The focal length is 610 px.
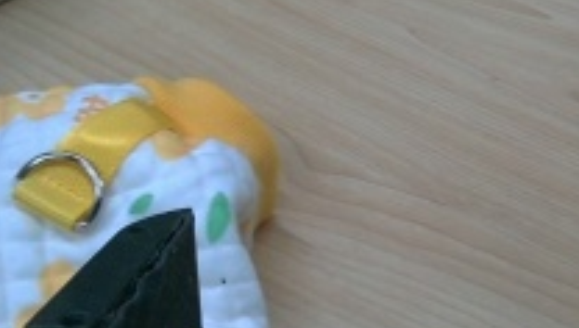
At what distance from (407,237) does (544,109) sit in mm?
98

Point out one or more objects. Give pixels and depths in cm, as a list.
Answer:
- garment (12, 251): 16.8 cm

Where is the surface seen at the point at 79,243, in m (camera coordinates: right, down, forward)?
(-0.057, 0.022, 0.170)

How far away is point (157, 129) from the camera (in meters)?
0.187

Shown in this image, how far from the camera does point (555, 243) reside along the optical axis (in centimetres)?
21.6

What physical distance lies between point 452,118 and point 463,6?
0.093m

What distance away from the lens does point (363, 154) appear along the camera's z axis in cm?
25.9

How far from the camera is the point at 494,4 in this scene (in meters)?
0.330

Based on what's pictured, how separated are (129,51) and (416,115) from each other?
157mm

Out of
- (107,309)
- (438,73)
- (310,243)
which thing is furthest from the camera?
(438,73)

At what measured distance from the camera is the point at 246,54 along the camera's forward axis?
1.047 feet

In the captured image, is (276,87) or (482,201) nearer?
(482,201)

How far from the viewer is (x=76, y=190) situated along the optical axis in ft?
0.570

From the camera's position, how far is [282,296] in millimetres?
213

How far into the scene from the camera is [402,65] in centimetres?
30.0

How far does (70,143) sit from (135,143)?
1.8cm

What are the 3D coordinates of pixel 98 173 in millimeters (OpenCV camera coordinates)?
(-53, 3, 176)

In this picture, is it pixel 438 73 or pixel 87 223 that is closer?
pixel 87 223
